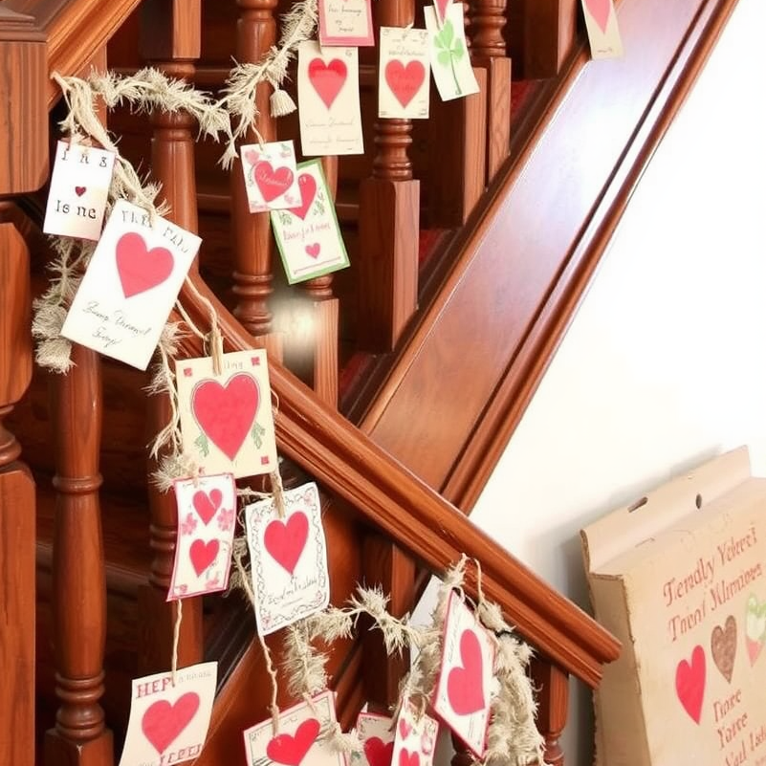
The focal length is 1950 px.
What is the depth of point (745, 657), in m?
2.416
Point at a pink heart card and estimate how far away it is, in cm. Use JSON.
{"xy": [130, 286], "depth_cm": 157.1}
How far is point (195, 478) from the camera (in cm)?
163.7
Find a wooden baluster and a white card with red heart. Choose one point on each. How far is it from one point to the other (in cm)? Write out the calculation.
Wooden baluster: at (392, 134), depth ≈ 191.1 cm
White card with red heart: at (465, 676), depth ≈ 189.4 cm
Difference across the image ≈ 53.2 cm
Depth difference = 191.1 − 189.4 = 1.7 cm
Total distance = √(difference across the image² + depth difference²) = √(53.2² + 1.7²) = 53.2 cm
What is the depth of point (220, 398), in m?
1.662
